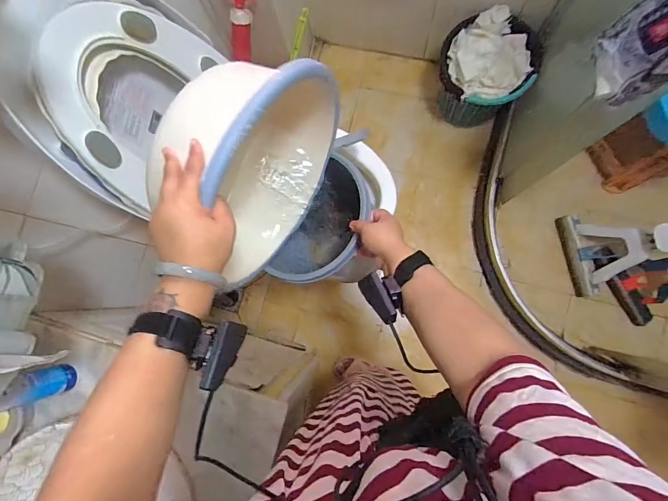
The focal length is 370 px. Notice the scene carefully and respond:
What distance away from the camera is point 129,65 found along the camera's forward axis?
687 mm

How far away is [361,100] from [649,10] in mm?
967

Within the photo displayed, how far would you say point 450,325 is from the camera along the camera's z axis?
1.426ft

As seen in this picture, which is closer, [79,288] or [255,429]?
[255,429]

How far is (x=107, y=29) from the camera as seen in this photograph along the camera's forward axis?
0.589m

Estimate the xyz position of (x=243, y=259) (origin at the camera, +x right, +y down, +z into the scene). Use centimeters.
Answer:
(-17.6, 1.8, 70.5)

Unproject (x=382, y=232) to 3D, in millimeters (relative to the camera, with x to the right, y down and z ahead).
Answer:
(73, -27, 567)

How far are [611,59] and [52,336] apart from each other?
42.80 inches

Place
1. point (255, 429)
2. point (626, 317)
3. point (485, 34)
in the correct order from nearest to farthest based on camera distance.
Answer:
1. point (255, 429)
2. point (485, 34)
3. point (626, 317)

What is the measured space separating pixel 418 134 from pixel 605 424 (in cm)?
133.6

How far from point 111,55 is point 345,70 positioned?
1.068m

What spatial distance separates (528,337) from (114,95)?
1.424m

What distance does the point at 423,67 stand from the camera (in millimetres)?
1418

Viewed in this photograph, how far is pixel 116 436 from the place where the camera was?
27.0 cm

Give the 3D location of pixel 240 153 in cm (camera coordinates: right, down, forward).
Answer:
(-17.1, -17.5, 66.0)

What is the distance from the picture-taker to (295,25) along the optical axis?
49.06 inches

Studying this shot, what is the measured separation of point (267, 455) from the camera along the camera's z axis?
2.046 ft

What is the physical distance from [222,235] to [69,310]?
70.6 centimetres

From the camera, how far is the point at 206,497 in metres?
0.636

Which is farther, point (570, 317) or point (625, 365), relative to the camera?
point (570, 317)

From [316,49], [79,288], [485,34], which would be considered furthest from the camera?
[316,49]

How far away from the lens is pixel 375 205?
1.020m

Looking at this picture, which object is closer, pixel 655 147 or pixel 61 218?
pixel 61 218
